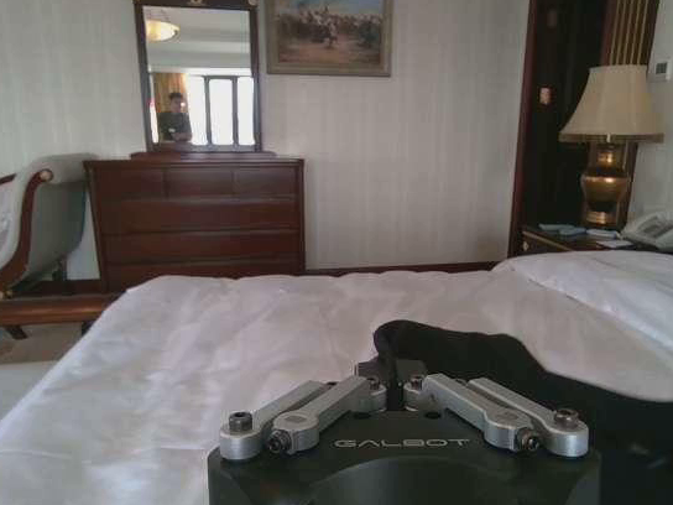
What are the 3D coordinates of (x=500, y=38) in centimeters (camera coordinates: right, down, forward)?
(112.0, -145.9, 328.4)

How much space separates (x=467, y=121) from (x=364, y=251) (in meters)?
1.162

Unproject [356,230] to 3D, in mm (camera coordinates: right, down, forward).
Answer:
(146, -152, 3448)

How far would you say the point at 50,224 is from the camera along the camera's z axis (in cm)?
258.6

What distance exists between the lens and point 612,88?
2.059 meters

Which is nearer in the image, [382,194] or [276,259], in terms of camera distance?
[276,259]

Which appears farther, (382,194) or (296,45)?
(382,194)

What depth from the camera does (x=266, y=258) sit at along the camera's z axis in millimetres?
2888

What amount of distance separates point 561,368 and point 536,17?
9.997 ft

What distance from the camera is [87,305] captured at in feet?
4.432

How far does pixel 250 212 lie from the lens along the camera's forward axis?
2.818 meters

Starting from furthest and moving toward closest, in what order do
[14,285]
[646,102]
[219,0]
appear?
[219,0] → [14,285] → [646,102]

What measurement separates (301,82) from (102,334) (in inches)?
99.88

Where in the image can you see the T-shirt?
[557, 388]

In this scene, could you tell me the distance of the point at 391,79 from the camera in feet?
10.637

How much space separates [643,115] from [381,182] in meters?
1.698

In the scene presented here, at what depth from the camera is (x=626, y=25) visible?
7.659 ft

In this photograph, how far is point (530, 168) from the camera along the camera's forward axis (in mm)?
3380
